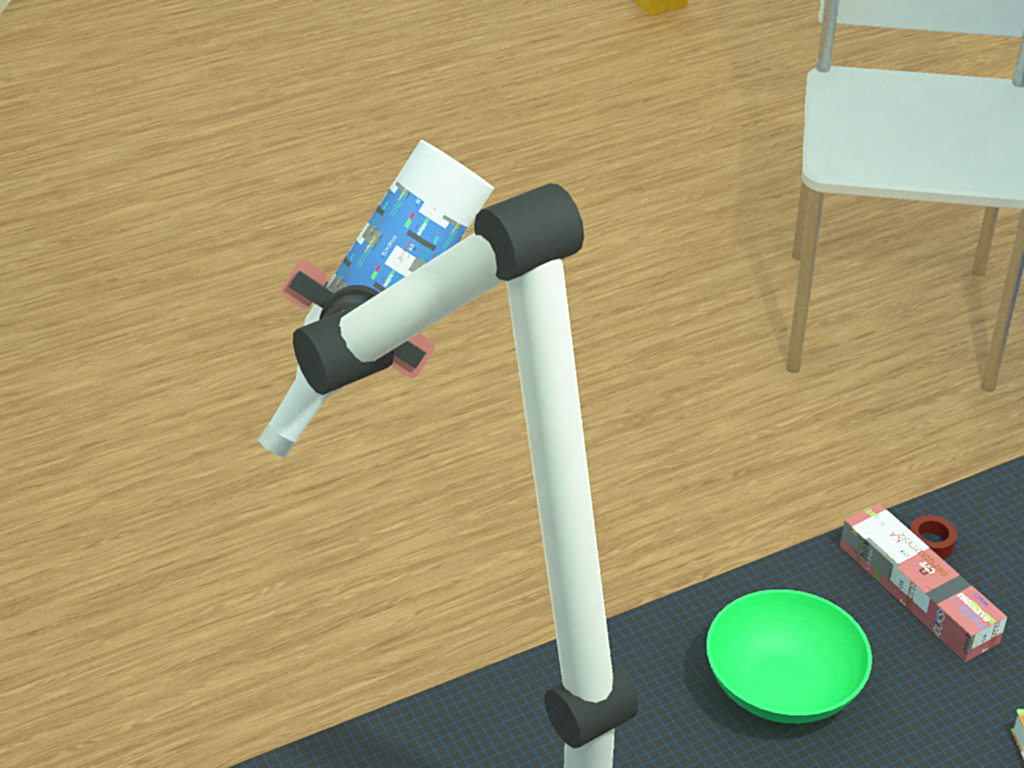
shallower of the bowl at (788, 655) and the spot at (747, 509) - The bowl at (788, 655).
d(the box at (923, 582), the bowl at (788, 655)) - 16 centimeters.
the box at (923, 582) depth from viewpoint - 171 centimeters.
